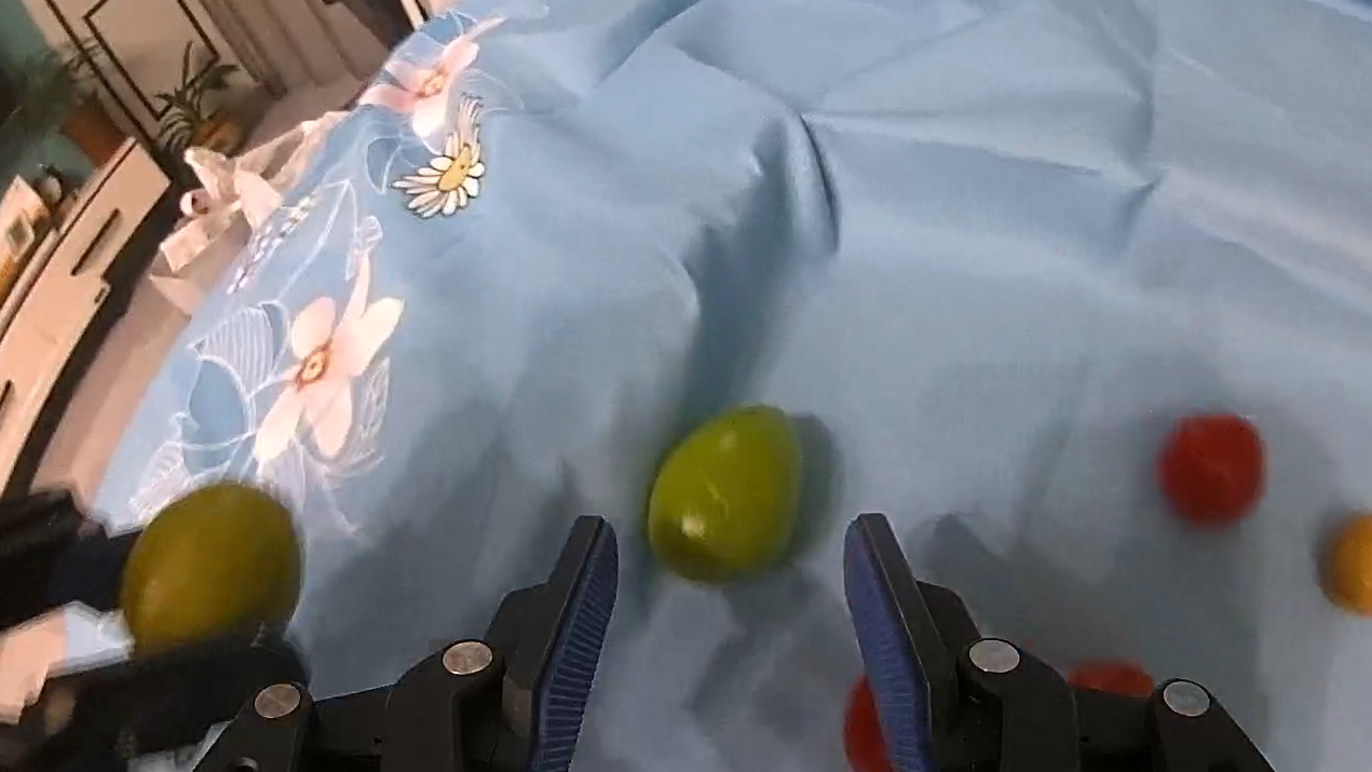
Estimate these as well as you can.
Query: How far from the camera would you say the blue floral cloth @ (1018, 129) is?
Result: 6.9 inches
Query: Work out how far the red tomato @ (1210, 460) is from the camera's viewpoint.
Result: 4.7 inches
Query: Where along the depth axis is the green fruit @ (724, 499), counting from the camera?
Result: 5.4 inches
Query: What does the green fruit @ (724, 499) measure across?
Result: 1.2 inches
